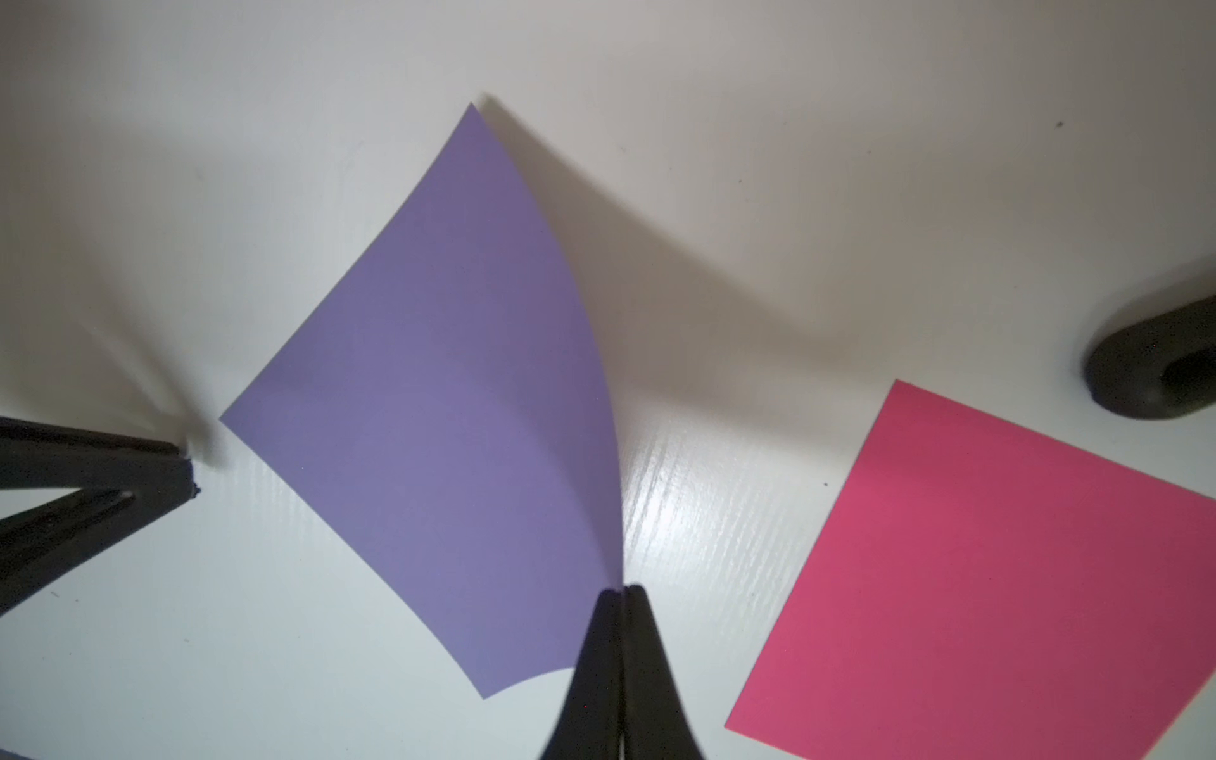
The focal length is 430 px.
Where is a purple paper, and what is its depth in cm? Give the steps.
Pixel: (428, 413)
Edge pixels: (351, 268), (622, 553)
Apparent size = √((622 − 351)² + (553 − 268)²) = 393 px
Actual size ≈ 13.2 cm
Distance = focal length × actual size ÷ apparent size = 430 × 13.2 ÷ 393 = 14.4 cm
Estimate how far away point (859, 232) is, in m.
0.129
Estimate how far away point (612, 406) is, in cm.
14.6
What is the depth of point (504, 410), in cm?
14.7
